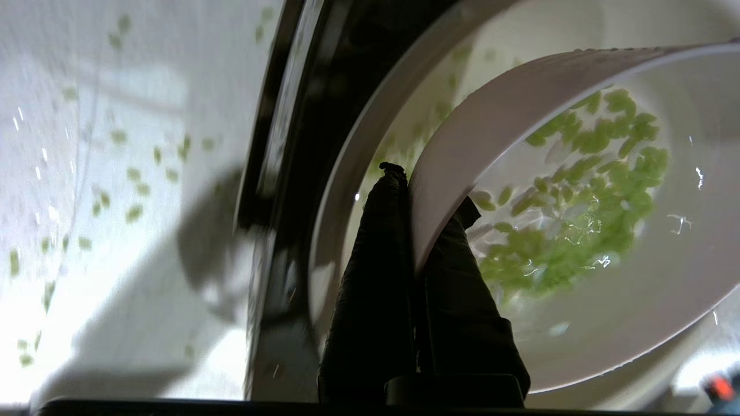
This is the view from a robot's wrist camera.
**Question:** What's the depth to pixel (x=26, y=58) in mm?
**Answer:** ~225 mm.

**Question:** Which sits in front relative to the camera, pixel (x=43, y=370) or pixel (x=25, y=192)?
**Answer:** Pixel (x=25, y=192).

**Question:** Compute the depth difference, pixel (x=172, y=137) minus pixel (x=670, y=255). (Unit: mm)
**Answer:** ~108 mm.

